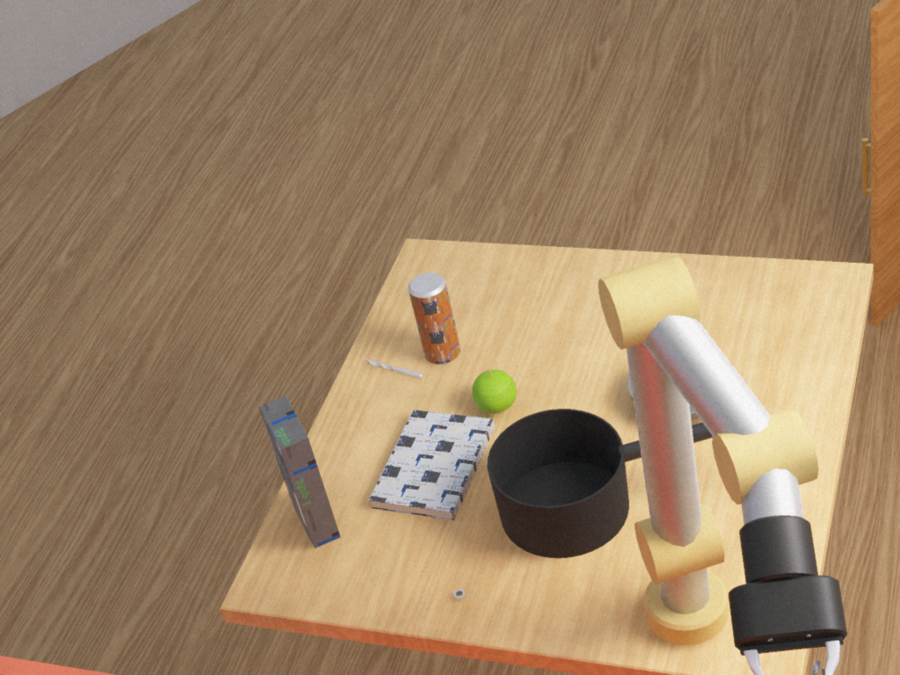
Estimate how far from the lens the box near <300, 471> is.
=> 195cm
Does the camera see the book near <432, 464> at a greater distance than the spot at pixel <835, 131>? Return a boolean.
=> false
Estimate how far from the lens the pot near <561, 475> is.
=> 205cm
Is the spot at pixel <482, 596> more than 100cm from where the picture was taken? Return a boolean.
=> true
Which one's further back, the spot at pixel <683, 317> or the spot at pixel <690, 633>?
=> the spot at pixel <690, 633>
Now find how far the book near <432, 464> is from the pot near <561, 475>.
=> 17cm
